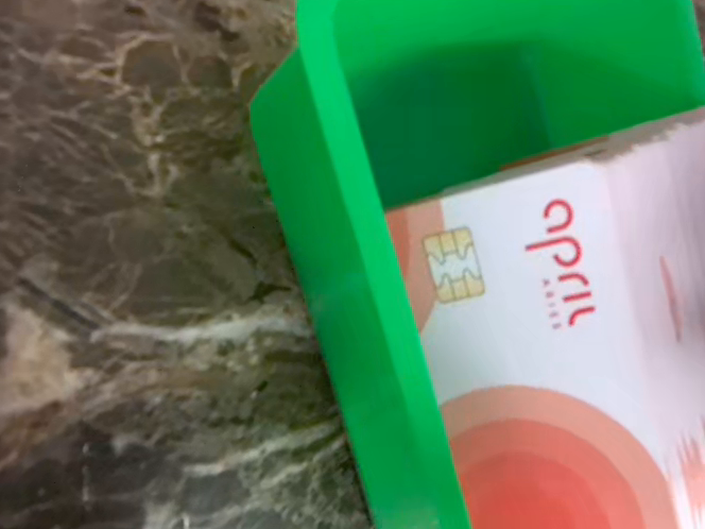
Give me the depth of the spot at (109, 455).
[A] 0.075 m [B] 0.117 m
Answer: B
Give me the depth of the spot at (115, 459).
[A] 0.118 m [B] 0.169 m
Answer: A
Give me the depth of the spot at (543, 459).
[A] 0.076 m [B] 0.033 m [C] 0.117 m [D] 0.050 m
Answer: C
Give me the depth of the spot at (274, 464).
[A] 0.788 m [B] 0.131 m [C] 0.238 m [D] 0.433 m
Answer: B
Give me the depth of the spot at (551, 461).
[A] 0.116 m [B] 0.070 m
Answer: A
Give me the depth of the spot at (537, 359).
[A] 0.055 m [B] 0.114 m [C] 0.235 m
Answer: B
